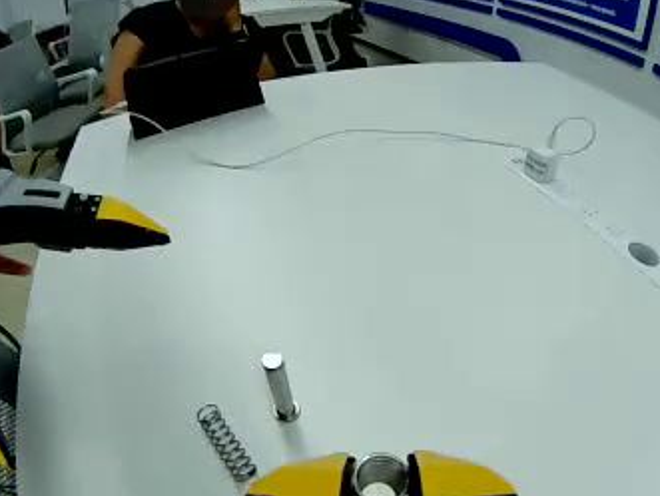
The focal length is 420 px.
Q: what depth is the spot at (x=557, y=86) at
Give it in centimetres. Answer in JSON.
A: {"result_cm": 83.0}
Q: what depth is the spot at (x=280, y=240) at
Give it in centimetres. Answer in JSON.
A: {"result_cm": 38.8}
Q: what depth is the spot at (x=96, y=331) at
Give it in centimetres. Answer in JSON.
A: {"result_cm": 30.3}
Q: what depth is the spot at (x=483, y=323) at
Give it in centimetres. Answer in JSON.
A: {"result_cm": 30.0}
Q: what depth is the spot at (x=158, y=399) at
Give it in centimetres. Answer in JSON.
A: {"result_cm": 25.7}
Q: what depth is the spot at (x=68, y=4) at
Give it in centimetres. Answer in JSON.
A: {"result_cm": 316.5}
